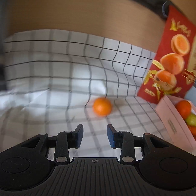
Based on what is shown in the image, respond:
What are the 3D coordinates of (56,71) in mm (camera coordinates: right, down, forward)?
(-94, -59, 238)

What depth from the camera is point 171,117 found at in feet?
0.92

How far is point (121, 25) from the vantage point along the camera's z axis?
266 mm

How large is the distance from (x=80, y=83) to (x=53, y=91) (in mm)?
66

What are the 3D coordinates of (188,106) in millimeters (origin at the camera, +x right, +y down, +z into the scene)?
(312, 29, 296)

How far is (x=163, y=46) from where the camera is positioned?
272 mm

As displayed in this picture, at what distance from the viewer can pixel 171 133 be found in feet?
0.88

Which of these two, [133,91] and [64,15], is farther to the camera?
[133,91]

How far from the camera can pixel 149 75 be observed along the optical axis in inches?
13.40

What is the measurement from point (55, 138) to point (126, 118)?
231mm

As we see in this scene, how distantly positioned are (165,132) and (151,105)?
117 millimetres

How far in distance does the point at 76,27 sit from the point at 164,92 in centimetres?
34.1

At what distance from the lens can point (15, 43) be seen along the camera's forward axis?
190 mm

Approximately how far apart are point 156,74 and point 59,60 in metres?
0.29

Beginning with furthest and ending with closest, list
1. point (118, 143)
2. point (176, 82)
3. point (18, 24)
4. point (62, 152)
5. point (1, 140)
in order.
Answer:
point (176, 82)
point (18, 24)
point (1, 140)
point (118, 143)
point (62, 152)

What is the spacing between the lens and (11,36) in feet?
0.57

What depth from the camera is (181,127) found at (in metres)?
0.24

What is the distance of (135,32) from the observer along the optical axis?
28.8cm

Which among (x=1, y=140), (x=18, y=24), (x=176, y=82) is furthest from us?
(x=176, y=82)

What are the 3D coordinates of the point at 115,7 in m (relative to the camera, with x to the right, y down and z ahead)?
(0.048, -0.241, 0.225)

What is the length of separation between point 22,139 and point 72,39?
254 mm

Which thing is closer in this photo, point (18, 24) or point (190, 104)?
point (18, 24)

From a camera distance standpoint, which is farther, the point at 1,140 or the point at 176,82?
the point at 176,82
